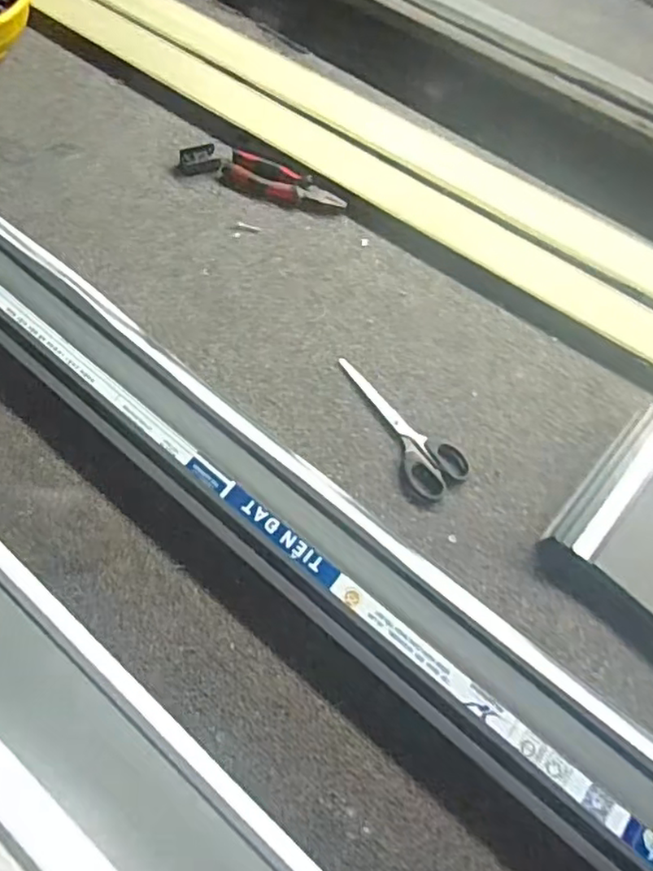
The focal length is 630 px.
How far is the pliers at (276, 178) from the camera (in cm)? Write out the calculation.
Edge pixels: (221, 163), (347, 208)
Actual size across the view ≈ 17.0 cm
Size in the image = sqrt((347 - 221)^2 + (208 - 163)^2) = 134 px
Depth = focal length * actual size / size in the image = 630 * 17.0 / 134 = 79.9 cm
